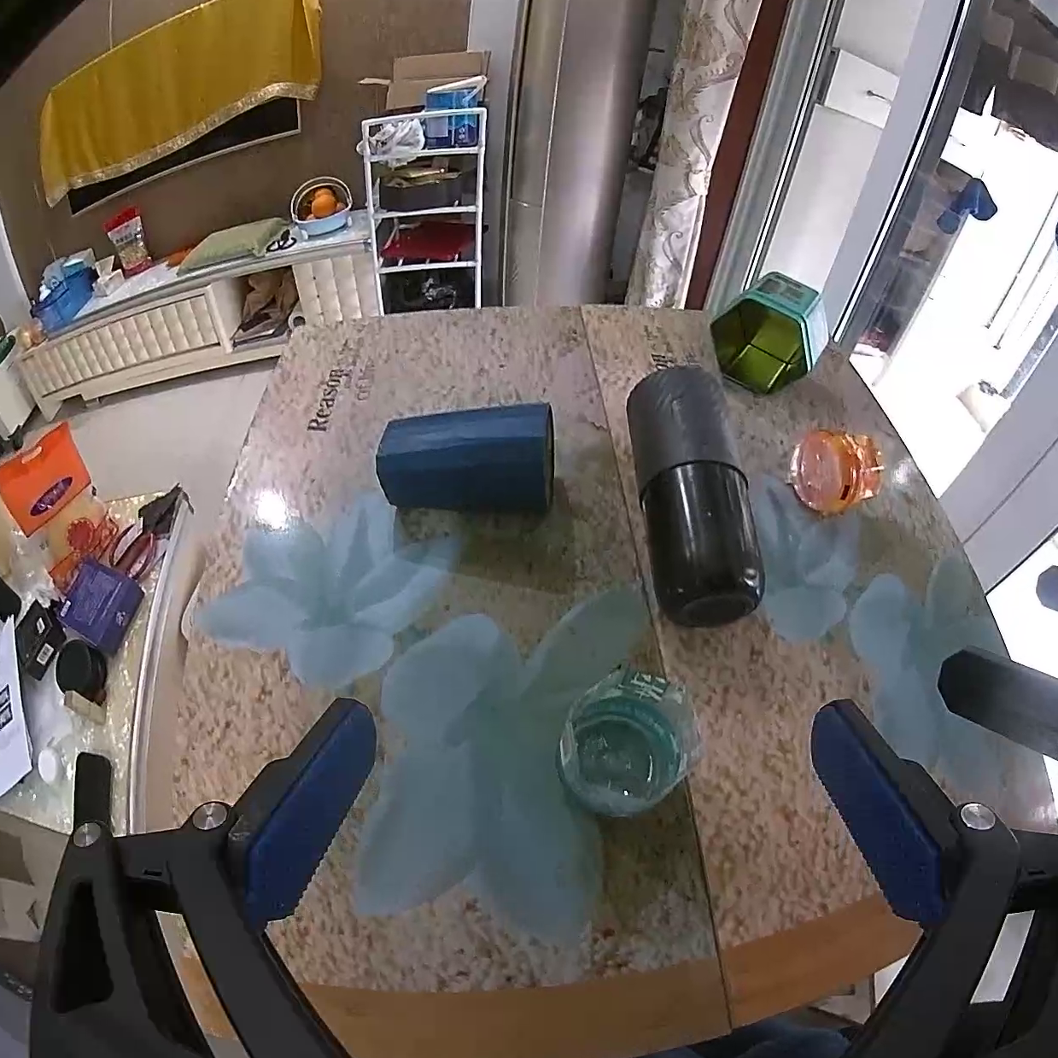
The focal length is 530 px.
depth of the black bottle at column 690, row 482 = 32.1 cm
the black bottle at column 690, row 482 est. width = 7.0 cm
